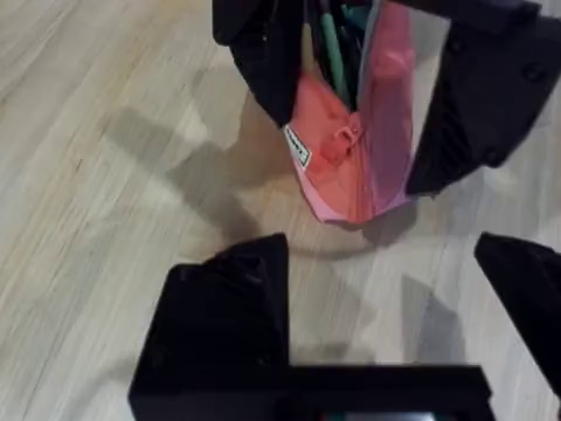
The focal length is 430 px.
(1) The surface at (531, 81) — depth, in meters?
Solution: 0.152
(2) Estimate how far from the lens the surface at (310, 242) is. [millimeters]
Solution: 319
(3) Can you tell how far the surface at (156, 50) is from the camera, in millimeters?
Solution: 375
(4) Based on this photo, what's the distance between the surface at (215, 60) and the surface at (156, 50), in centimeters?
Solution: 5.3
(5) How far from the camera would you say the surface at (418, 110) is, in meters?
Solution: 0.369
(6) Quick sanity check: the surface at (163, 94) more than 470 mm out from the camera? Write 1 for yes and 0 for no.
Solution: 0
